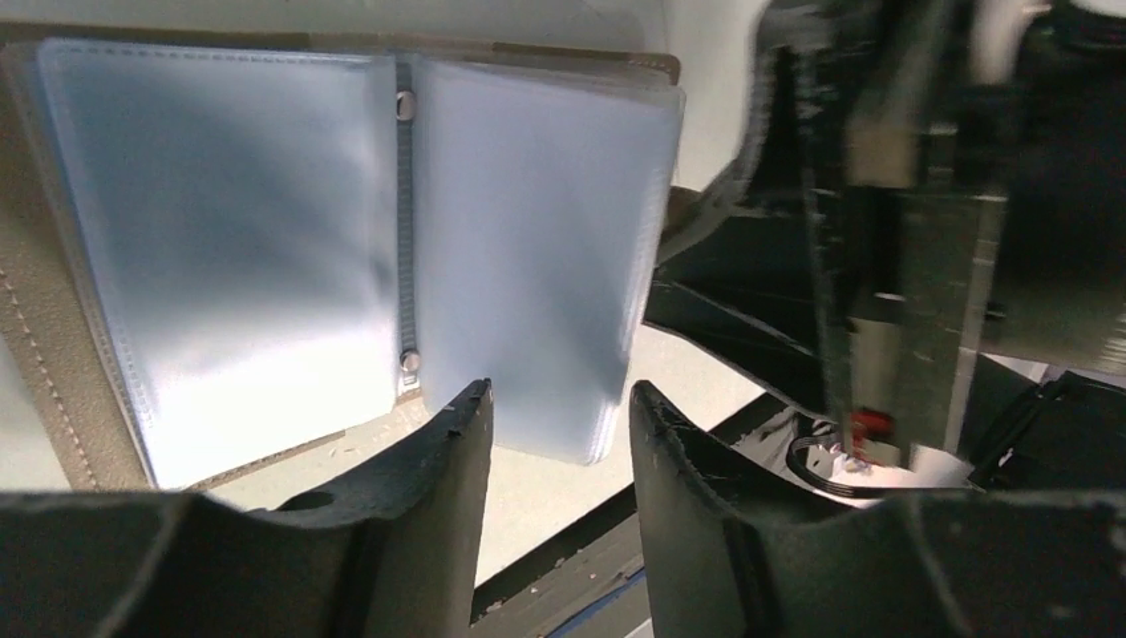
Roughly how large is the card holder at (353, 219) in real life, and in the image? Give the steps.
Physical span ≈ 12.1 cm
Edge pixels: (71, 261), (647, 283)
Span in pixels = √((647 - 71)² + (283 - 261)²) = 576 px
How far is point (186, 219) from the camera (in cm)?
11.7
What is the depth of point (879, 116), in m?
0.066
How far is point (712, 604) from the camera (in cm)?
6.6
